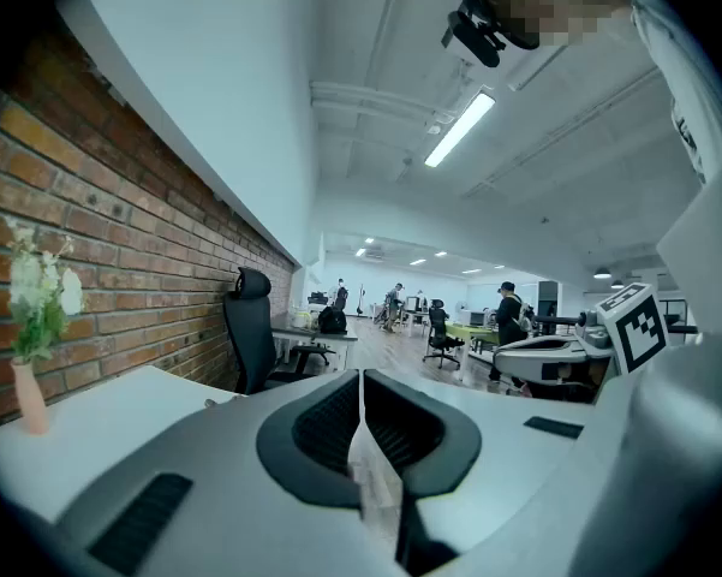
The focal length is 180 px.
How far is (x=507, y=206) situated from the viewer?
10.596ft

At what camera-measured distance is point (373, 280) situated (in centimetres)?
504.2

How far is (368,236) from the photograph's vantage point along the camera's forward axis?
2943 millimetres

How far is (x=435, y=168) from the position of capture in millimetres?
2534

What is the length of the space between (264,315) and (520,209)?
5481 mm

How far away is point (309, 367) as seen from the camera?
2250 millimetres

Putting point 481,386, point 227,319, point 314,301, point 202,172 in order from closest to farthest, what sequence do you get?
1. point 202,172
2. point 227,319
3. point 481,386
4. point 314,301

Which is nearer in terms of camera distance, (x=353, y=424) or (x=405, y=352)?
(x=353, y=424)

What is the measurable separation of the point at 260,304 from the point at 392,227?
2.52 meters

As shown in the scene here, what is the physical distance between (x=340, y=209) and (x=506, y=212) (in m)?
3.79

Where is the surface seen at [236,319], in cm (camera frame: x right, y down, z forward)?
(-61.3, 15.5, 78.2)

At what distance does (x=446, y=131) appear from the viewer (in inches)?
57.13

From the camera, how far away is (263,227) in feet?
3.32

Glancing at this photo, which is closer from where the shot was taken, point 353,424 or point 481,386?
point 353,424

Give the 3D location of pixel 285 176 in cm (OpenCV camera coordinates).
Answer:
(-56.5, -83.9, 115.8)

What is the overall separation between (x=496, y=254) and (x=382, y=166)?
2.94 metres

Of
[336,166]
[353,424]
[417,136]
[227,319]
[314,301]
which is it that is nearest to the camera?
[353,424]

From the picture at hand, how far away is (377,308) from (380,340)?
3.995ft

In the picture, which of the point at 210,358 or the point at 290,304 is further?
the point at 290,304

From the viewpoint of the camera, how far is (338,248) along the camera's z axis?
190.60 inches

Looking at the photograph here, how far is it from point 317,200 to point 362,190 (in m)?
0.80

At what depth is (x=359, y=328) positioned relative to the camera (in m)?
4.83

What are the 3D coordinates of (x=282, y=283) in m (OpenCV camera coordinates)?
(-0.958, -0.063, 2.116)
